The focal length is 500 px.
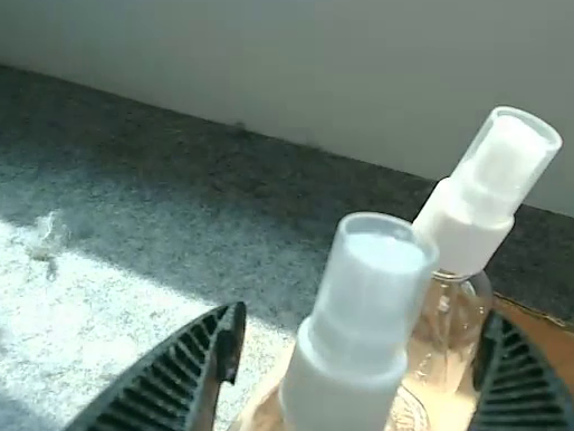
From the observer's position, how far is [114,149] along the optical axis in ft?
1.22

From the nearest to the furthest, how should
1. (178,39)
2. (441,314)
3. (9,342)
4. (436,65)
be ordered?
(441,314) → (9,342) → (436,65) → (178,39)

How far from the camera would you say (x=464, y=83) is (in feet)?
1.02

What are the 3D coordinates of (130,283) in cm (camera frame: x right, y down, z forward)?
(-8.4, 3.6, 27.0)

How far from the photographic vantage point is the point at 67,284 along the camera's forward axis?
0.882 feet

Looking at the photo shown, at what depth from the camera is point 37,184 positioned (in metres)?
0.34

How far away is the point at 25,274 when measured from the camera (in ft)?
0.90

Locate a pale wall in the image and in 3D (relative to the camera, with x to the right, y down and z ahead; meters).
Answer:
[257,17], at (-0.020, -0.135, 0.344)

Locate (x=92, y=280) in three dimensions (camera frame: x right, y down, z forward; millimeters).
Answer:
(-104, 35, 271)

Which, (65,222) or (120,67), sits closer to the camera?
(65,222)

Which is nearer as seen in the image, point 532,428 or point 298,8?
point 532,428

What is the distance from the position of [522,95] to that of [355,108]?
10.5 centimetres

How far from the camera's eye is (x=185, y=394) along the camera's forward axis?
90 mm

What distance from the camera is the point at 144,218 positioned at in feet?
1.03

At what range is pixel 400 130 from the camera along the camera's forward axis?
1.136 ft

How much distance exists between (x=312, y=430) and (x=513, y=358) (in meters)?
0.04

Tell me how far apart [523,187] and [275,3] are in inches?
10.12

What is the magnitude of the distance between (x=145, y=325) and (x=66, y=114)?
0.23m
